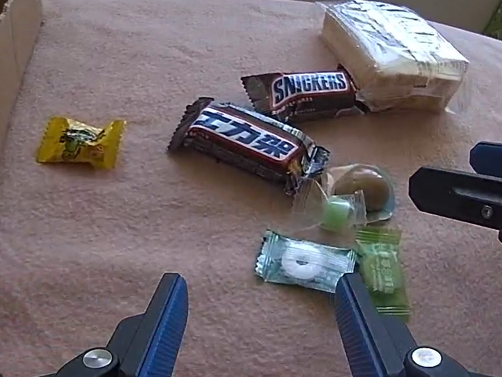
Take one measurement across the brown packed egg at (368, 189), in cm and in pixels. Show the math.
Actual size: about 2.9 cm
Edge pixels: (342, 175), (389, 200)
Size in the image = sqrt((389 - 342)^2 + (200 - 175)^2) = 53 px
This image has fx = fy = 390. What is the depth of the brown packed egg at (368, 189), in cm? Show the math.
Depth = focal length * actual size / size in the image = 390 * 2.9 / 53 = 21.3 cm
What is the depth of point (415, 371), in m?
0.072
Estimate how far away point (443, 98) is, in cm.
25.7
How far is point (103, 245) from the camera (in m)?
0.164
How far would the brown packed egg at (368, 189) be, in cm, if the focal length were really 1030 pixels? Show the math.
Depth = focal length * actual size / size in the image = 1030 * 2.9 / 53 = 56.4 cm
